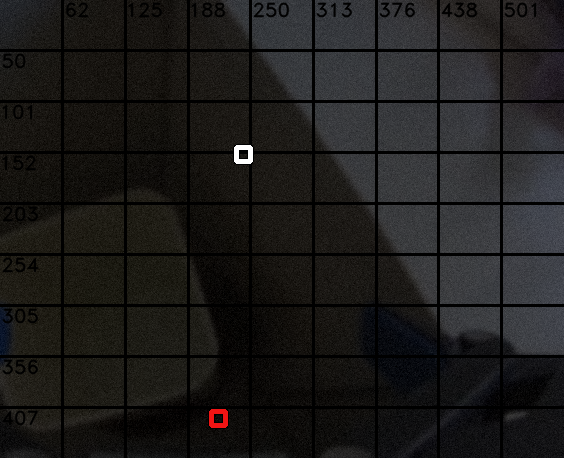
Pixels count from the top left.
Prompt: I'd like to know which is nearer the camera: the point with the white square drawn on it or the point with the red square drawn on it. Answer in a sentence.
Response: Depth-wise, of the point with the white square drawn on it and the point with the red square drawn on it, the nearer is the point with the white square drawn on it.

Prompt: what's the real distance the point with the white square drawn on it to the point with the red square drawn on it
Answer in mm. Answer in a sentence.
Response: The actual distance between the point with the white square drawn on it and the point with the red square drawn on it is close to 561 mm.

